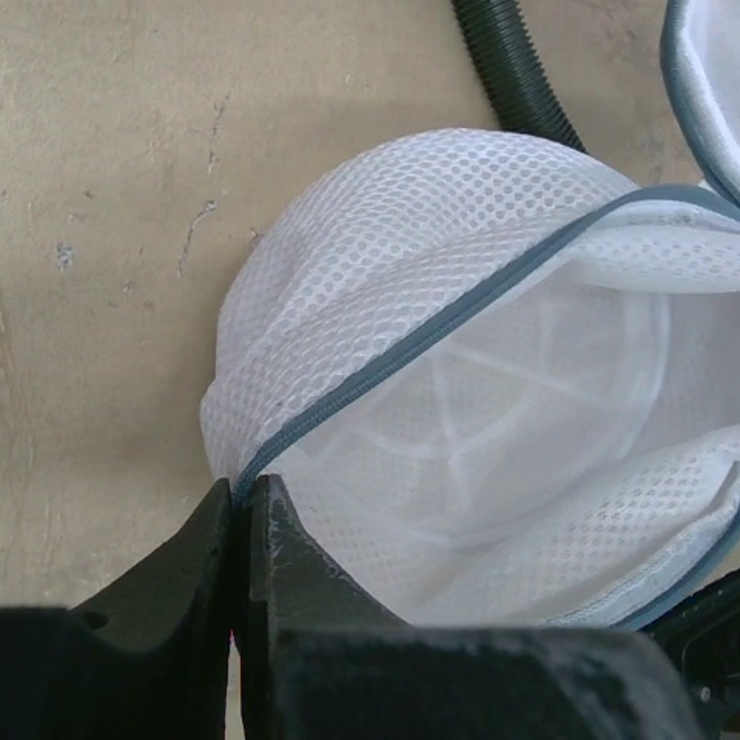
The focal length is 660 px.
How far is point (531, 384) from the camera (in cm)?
22.2
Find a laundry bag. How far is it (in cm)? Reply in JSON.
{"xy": [532, 343], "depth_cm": 21.8}
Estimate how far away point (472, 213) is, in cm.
18.1
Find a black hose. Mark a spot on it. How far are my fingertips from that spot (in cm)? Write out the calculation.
Where the fingertips would meet: pixel (251, 488), depth: about 14.8 cm
Black hose: pixel (518, 91), depth: about 29.9 cm
Ahead = object depth - fingertip depth = 29.9 - 14.8 = 15.1 cm
Right of the fingertips: about 11.4 cm
Down from the fingertips: about -15.4 cm
Straight-line distance = sqrt(ahead^2 + right^2 + down^2) = sqrt(15.1^2 + 11.4^2 + (-15.4)^2) = 24.4 cm
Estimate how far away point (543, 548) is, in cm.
18.5
